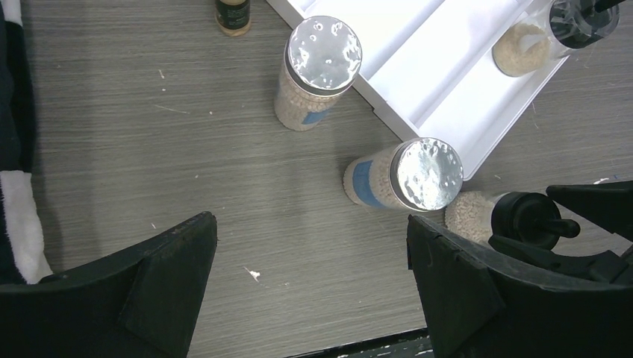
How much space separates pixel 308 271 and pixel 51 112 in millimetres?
322

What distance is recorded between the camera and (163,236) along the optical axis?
10.8cm

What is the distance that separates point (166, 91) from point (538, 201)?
400 mm

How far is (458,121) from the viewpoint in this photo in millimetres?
416

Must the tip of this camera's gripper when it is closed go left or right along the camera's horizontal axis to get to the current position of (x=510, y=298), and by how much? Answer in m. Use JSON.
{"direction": "right", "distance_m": 0.045}

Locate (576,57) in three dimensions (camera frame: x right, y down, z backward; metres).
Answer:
(0.375, -0.178, -0.459)

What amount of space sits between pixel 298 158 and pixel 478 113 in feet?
0.811

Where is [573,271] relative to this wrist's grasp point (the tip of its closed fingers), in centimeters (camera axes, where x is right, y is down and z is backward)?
(17.9, 4.4, -6.9)

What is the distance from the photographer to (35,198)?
1.065 ft

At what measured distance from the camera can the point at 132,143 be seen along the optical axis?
0.344 metres

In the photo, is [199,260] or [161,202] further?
[161,202]

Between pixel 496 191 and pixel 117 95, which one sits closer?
pixel 117 95

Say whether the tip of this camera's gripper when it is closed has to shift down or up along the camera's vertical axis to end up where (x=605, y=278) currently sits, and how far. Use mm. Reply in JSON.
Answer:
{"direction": "down", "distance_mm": 43}

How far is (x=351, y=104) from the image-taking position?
0.393m

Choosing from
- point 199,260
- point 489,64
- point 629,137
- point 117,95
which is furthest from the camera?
point 629,137

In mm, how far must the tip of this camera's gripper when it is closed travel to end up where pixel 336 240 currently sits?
241

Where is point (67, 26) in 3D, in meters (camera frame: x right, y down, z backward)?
(-0.262, -0.163, -0.336)

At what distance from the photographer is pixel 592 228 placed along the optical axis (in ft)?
1.487

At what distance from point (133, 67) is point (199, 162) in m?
0.125

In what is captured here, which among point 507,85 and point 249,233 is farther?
point 507,85

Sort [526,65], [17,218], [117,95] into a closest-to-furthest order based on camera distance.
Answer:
[17,218], [117,95], [526,65]

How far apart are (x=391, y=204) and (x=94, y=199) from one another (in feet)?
0.993

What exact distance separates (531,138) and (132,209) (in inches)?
20.09

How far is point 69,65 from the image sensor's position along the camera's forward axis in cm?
33.5

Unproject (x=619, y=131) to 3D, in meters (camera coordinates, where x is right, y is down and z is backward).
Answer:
(0.445, -0.073, -0.468)

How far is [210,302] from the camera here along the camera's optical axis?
1.159 ft

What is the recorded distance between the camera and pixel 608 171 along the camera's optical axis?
462 mm
